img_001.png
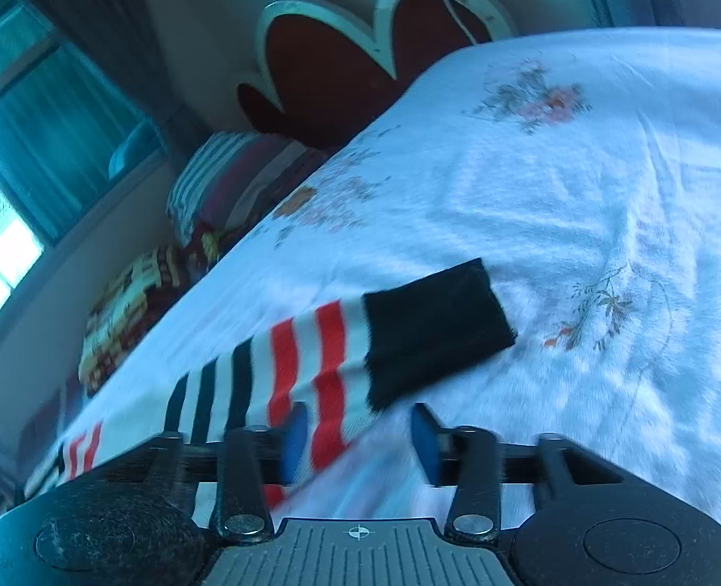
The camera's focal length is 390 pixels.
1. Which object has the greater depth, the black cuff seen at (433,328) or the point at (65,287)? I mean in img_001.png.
I'd go with the point at (65,287).
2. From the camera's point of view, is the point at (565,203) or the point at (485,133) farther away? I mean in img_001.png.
The point at (485,133), by depth.
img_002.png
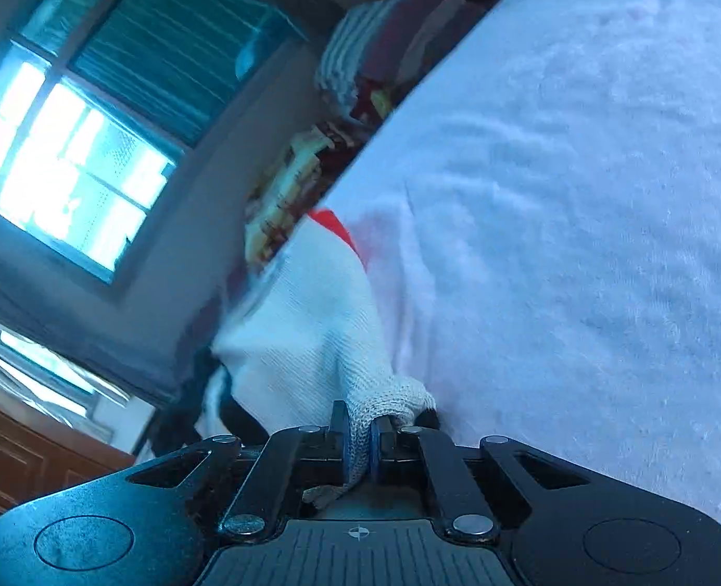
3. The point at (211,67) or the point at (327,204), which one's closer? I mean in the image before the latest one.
The point at (327,204) sits closer.
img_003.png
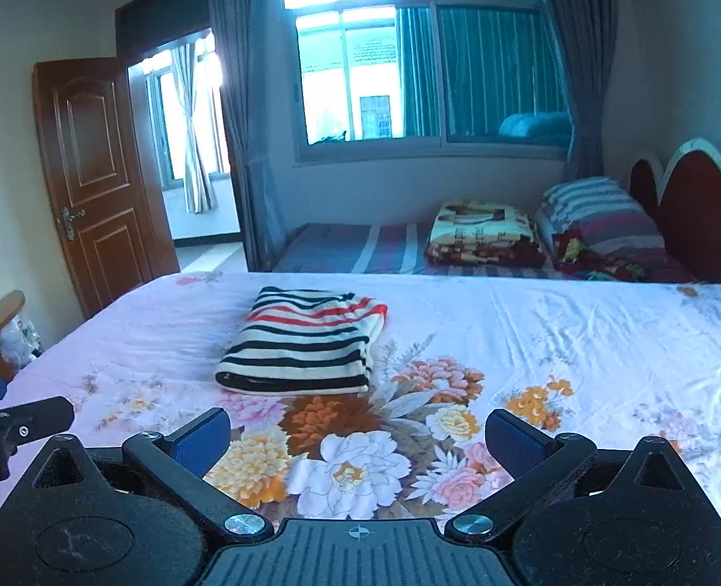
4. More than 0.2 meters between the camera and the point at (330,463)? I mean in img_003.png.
yes
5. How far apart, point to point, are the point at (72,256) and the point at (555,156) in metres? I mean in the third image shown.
roughly 2.775 meters
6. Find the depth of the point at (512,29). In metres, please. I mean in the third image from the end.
Estimated at 0.620 meters.
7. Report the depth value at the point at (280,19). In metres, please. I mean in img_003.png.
Close to 1.749 meters.
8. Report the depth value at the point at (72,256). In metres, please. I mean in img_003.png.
Close to 1.710 meters.
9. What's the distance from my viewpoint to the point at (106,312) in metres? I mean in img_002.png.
Somewhere near 1.689 meters.
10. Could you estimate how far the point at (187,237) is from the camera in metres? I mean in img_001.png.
I'd say 1.339 meters.
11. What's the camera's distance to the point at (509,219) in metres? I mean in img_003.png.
I'd estimate 1.635 meters.
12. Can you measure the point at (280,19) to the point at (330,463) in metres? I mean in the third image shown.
~2.247 meters
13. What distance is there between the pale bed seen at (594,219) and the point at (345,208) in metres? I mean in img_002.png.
They're about 0.238 meters apart.
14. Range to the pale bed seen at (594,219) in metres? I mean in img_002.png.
Approximately 0.161 meters.
